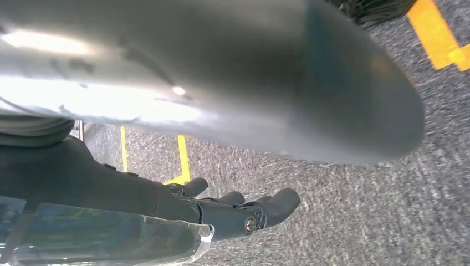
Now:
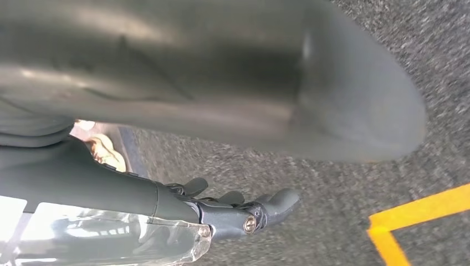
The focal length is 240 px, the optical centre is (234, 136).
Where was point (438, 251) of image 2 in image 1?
out of view
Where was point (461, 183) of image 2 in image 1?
out of view
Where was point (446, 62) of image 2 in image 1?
out of view
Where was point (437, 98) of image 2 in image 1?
out of view
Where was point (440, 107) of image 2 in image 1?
out of view
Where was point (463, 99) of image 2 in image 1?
out of view
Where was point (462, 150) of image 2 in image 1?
out of view
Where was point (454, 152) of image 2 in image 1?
out of view
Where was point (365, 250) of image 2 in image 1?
out of view
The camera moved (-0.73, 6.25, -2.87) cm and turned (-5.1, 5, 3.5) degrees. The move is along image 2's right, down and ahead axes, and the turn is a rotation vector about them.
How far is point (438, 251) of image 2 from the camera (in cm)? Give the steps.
Match in image 1: out of view, so can't triangulate
Depth by eye ≈ 46.7 cm
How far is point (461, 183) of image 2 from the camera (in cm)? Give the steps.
Match in image 1: out of view, so can't triangulate
Depth by eye ≈ 44.5 cm
